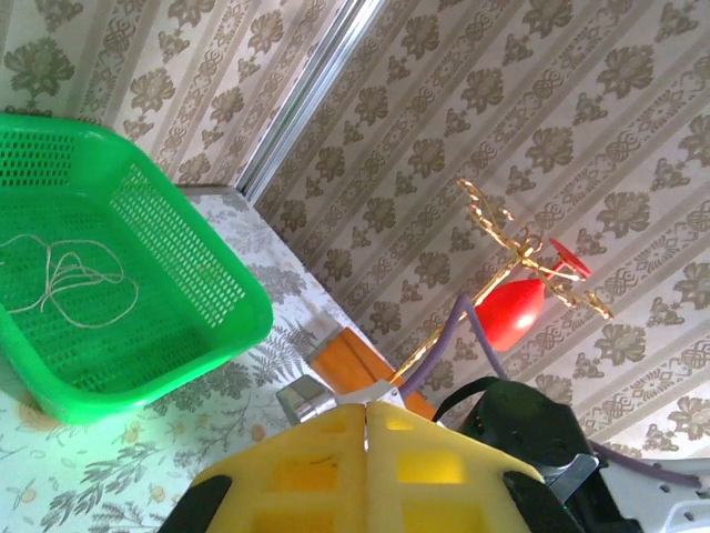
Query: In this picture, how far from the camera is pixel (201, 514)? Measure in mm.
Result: 56 mm.
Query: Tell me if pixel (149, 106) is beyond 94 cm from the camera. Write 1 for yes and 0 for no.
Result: 0
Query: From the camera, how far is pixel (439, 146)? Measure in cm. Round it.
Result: 73 cm.
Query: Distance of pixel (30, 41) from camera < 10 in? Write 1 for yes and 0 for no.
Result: 0
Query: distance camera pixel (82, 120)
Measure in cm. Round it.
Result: 56 cm.
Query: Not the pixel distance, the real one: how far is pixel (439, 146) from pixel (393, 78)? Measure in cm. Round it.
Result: 15 cm.
